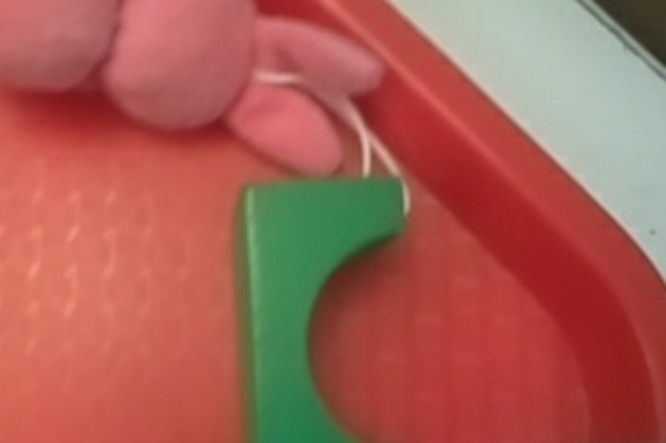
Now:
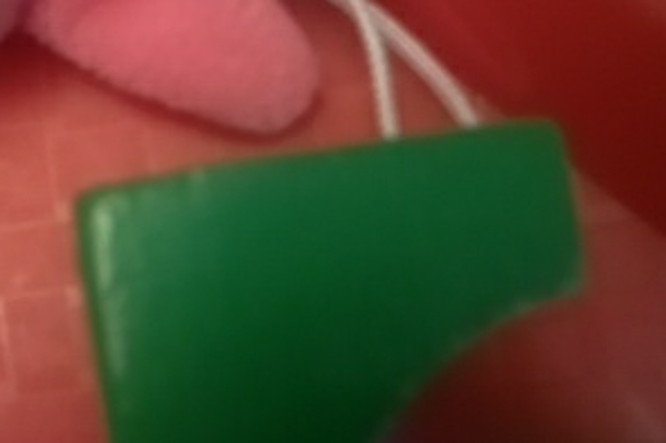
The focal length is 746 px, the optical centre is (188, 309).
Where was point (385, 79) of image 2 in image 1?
[372, 164]
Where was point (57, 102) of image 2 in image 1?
[225, 150]
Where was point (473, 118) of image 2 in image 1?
[409, 187]
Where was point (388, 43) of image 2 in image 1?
[372, 149]
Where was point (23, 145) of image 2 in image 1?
[208, 166]
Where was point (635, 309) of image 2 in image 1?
[471, 284]
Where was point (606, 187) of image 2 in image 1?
[466, 227]
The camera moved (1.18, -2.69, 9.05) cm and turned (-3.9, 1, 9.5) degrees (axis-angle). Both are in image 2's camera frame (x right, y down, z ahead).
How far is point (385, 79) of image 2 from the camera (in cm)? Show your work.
Same point in image 1: (372, 164)
Lens distortion: small
Without the rotation = (372, 164) rotated by (3.9, -1, -9.5) degrees = (330, 84)
Shift in x = 330 - 385 = -55 px
Pixels from centre = 330 - 188 = 142 px
Depth = (focal length × move right - pixels from centre × move ahead) / shift = (746 × 1.18 - 142 × 9.05) / (-55) = (880.28 - 1285.1) / (-55) = -404.82 / (-55) = 7.4 cm
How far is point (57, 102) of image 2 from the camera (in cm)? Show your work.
Same point in image 1: (225, 150)
Lens distortion: small
Without the rotation = (225, 150) rotated by (3.9, -1, -9.5) degrees = (181, 93)
Shift in x = 181 - 57 = 124 px
Pixels from centre = 181 - 188 = -7 px
Depth = (focal length × move right - pixels from centre × move ahead) / shift = (746 × 1.18 - (-7) × 9.05) / 124 = (880.28 - (-63.35)) / 124 = 943.63 / 124 = 7.6 cm
